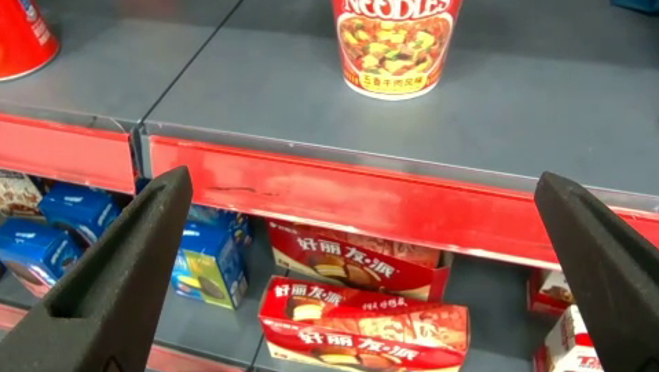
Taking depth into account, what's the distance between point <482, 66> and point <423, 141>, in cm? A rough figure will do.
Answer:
Best guess: 9 cm.
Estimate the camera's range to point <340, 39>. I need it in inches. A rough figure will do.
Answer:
It's 12 in away.
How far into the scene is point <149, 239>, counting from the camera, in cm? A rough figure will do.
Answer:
Roughly 9 cm.
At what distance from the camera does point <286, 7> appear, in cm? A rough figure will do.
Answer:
Roughly 38 cm.
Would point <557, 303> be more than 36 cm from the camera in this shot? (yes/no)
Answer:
Yes.
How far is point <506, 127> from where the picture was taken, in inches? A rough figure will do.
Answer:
11 in from the camera.
